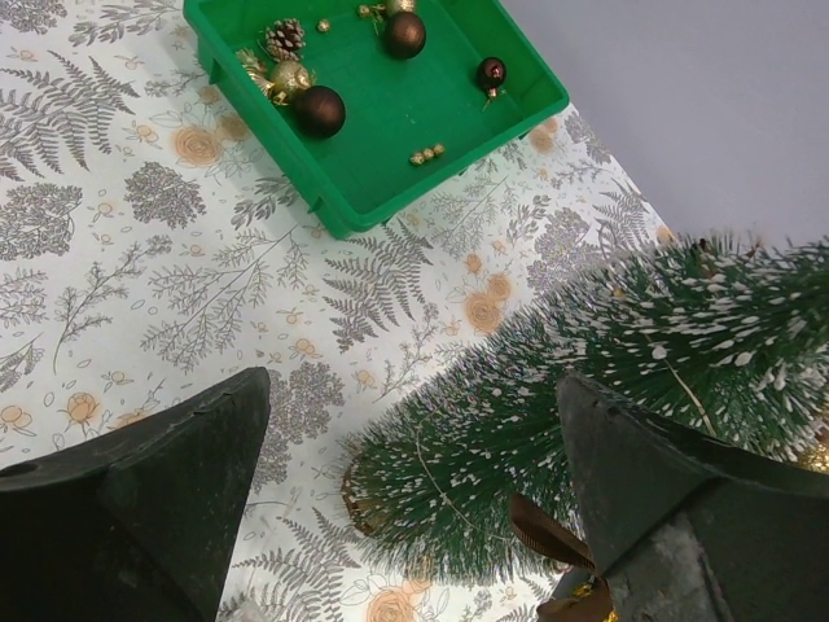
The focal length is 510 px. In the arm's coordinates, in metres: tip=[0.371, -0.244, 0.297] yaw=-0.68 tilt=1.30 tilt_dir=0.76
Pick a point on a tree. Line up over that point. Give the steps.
Tree: pixel (709, 331)
Where the gripper would land: (247, 468)
Offset right in the picture ≈ 0.076 m
Offset up in the picture ≈ 0.014 m
Picture right, in the arm's axes = (cos(yaw), sin(yaw)) = (cos(-0.68), sin(-0.68)) = (0.778, -0.629)
Picture up, in the arm's axes = (-sin(yaw), cos(yaw)) = (0.629, 0.778)
Move = offset right · picture right + offset up · picture up = 0.076 · (0.778, -0.629) + 0.014 · (0.629, 0.778) = (0.068, -0.037) m
Target = tip + move = (0.371, -0.244) + (0.068, -0.037) = (0.439, -0.281) m
Length of the move = √(0.068² + (-0.037)²) = 0.077 m
Already lined up (within 0.02 m)? 0.077 ≥ 0.02, so no
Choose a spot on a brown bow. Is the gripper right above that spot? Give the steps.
Brown bow: pixel (542, 534)
Where the gripper would land: (247, 468)
Offset right in the picture ≈ 0.056 m
Offset up in the picture ≈ -0.042 m
Picture right, in the arm's axes = (cos(yaw), sin(yaw)) = (cos(-0.68), sin(-0.68)) = (0.778, -0.629)
Picture up, in the arm's axes = (-sin(yaw), cos(yaw)) = (0.629, 0.778)
Move = offset right · picture right + offset up · picture up = 0.056 · (0.778, -0.629) + (-0.042) · (0.629, 0.778) = (0.017, -0.068) m
Target = tip + move = (0.371, -0.244) + (0.017, -0.068) = (0.388, -0.312) m
Length of the move = √(0.017² + (-0.068)²) = 0.070 m
Lined up (within 0.02 m)? 0.070 ≥ 0.02, so no
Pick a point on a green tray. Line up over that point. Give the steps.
Green tray: pixel (355, 178)
Where the gripper would land: (247, 468)
Offset right in the picture ≈ 0.064 m
Offset up in the picture ≈ 0.283 m
Picture right, in the arm's axes = (cos(yaw), sin(yaw)) = (cos(-0.68), sin(-0.68)) = (0.778, -0.629)
Picture up, in the arm's axes = (-sin(yaw), cos(yaw)) = (0.629, 0.778)
Move = offset right · picture right + offset up · picture up = 0.064 · (0.778, -0.629) + 0.283 · (0.629, 0.778) = (0.228, 0.180) m
Target = tip + move = (0.371, -0.244) + (0.228, 0.180) = (0.599, -0.064) m
Length of the move = √(0.228² + 0.180²) = 0.290 m
Already lined up (within 0.02 m)? 0.290 ≥ 0.02, so no
